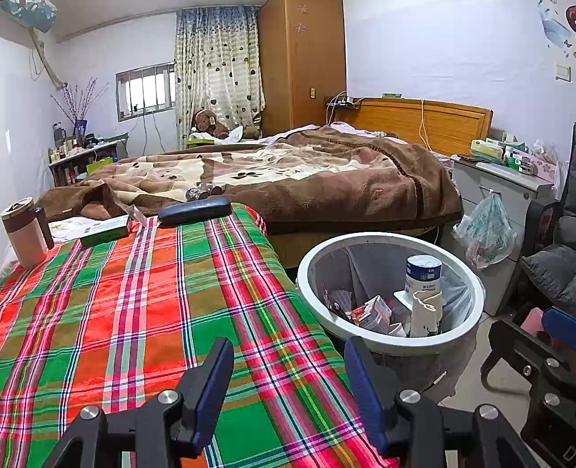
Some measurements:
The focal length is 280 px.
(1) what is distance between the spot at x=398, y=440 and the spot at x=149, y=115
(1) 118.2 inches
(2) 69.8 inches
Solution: 1
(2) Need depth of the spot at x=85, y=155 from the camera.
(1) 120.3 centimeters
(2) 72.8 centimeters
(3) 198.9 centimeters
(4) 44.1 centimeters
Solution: 3
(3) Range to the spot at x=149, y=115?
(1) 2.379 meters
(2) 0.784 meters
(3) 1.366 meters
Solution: 1
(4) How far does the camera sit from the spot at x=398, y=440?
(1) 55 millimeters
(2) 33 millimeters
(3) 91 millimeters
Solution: 1
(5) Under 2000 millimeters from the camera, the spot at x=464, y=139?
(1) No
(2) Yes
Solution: 2
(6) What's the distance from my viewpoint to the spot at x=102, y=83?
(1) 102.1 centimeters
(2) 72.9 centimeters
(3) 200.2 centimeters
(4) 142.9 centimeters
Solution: 3
